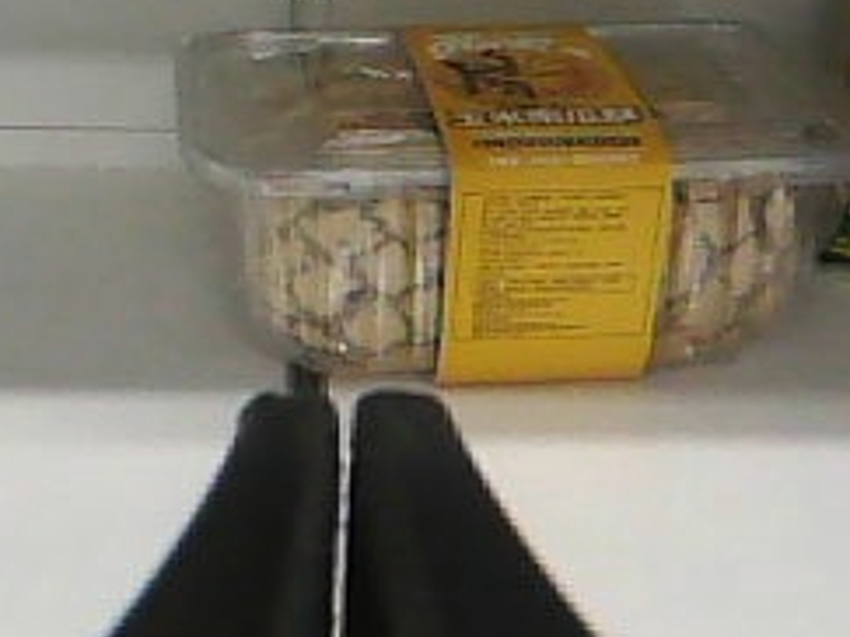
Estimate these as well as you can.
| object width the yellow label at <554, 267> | 7.1 centimetres. |
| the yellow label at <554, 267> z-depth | 56.5 centimetres. |
